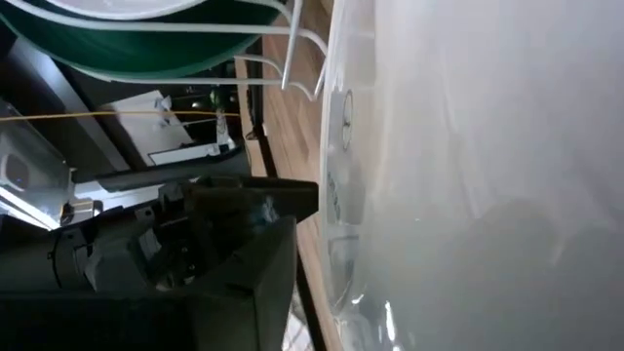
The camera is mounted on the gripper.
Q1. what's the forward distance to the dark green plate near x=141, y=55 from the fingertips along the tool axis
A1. 17.4 centimetres

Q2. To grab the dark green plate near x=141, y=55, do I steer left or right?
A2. left

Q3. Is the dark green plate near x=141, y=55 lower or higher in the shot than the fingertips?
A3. higher

